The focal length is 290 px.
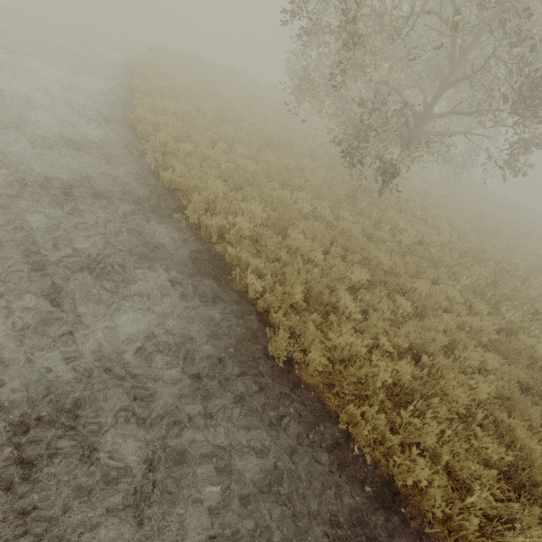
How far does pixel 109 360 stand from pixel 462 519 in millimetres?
4828

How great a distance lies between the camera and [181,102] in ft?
36.6

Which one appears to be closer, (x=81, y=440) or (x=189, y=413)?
(x=81, y=440)

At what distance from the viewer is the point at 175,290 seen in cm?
492

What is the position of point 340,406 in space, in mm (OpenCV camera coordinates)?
(1042, 2024, 4316)

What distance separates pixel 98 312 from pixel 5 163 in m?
4.15

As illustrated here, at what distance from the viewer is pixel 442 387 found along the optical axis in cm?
479

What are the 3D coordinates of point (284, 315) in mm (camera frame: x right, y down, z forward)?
(258, 826, 5349)

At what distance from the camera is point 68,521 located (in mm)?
2554

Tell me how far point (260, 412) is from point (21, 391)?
2.67m

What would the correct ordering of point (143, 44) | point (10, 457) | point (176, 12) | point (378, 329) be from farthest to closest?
1. point (176, 12)
2. point (143, 44)
3. point (378, 329)
4. point (10, 457)

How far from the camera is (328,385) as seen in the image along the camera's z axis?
453 cm

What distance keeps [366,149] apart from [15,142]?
30.1 ft

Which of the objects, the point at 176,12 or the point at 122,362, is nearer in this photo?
the point at 122,362

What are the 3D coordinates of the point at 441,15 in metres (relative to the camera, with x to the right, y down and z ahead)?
(5.20, -7.81, 8.88)

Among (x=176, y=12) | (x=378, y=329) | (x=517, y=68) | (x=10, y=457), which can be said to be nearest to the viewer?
(x=10, y=457)

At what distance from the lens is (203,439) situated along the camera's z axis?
3401 mm

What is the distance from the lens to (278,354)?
4.37m

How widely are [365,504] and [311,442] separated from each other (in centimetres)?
89

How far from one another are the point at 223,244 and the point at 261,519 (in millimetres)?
4611

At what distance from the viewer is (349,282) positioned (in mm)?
6978

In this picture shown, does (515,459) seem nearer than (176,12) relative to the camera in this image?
Yes
